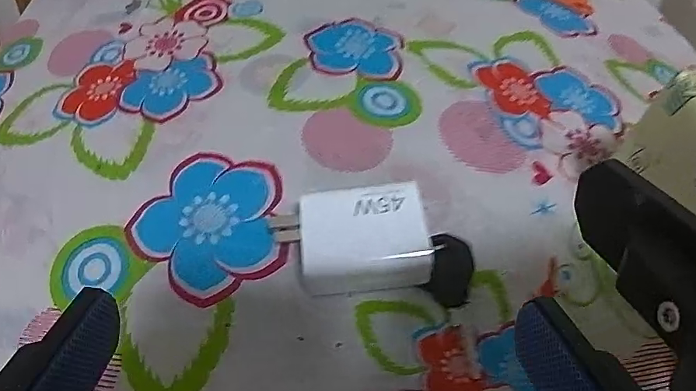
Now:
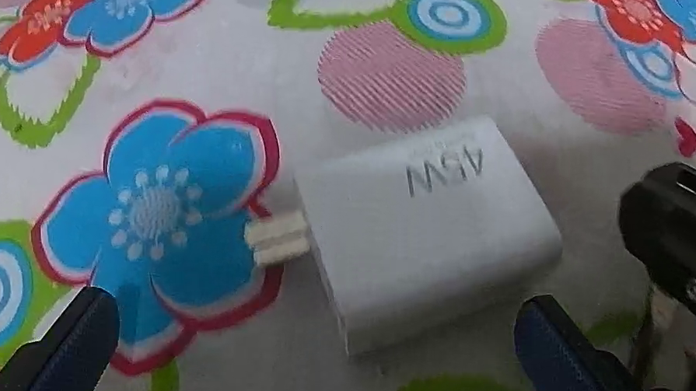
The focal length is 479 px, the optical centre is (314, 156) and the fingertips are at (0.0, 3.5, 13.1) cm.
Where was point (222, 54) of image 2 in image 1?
[239, 125]
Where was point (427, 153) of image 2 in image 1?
[368, 195]
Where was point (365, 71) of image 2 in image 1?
[331, 138]
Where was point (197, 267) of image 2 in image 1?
[239, 246]
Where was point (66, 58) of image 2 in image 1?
[126, 121]
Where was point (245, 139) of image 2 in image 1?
[261, 177]
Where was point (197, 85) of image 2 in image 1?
[226, 144]
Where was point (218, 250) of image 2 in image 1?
[251, 237]
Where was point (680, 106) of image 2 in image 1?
[539, 153]
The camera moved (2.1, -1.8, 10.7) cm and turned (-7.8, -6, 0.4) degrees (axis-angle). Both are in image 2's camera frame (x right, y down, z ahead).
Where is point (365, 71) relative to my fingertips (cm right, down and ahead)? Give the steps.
Same point in image 1: (331, 138)
Lens distortion: small
With the camera's turn undone = (331, 138) rotated by (7.8, 6, -0.4) degrees = (382, 71)
Disparity in x = 382 - 365 = 17 px
Pixels from centre = 382 - 314 = 68 px
Depth = (focal length * move right - pixels from centre * move ahead) / disparity = (479 * 2.1 - 68 * 10.7) / 17 = (1005.9 - 727.6) / 17 = 278.3 / 17 = 16.4 cm
Right of the camera = (x - centre x) * depth / focal length = (365 - 314) * 16.4 / 479 = 1.7 cm
Down from the camera = (y - centre y) * depth / focal length = (71 - 156) * 16.4 / 479 = -2.9 cm
Offset = (right, down, depth) - fingertips = (1.7, -2.9, 16.4) - (0.0, 3.5, 13.1) = (1.7, -6.4, 3.3) cm
Between the fingers? no
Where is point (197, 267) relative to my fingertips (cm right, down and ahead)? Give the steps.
Same point in image 1: (239, 246)
Lens distortion: small
With the camera's turn undone = (239, 246) rotated by (7.8, 6, -0.4) degrees = (291, 179)
Disparity in x = 291 - 197 = 94 px
Pixels from centre = 291 - 314 = -23 px
Depth = (focal length * move right - pixels from centre * move ahead) / disparity = (479 * 2.1 - (-23) * 10.7) / 94 = (1005.9 - (-246.1)) / 94 = 1252 / 94 = 13.3 cm
Right of the camera: about -3.4 cm
Down from the camera: about 3.2 cm
Offset = (right, down, depth) - fingertips = (-3.4, 3.2, 13.3) - (0.0, 3.5, 13.1) = (-3.4, -0.3, 0.2) cm
Between the fingers? maybe
